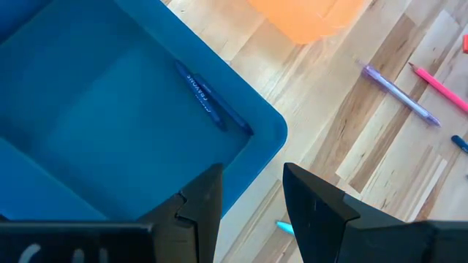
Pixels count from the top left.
Question: Which way, right or left, would I slide the gripper in a photo edit to move it away from the thin purple pen located at x=369, y=71?
Answer: Left

Question: Would shifting the gripper slightly rightward, as seen by the camera, bring it nearer to the blue pen located at x=184, y=72?
Answer: No

Question: After swapping the blue pen located at x=184, y=72 with the thin purple pen located at x=369, y=71, is the blue pen located at x=184, y=72 on the right or left side of the thin purple pen located at x=369, y=71, as seen by the camera?
Answer: Right

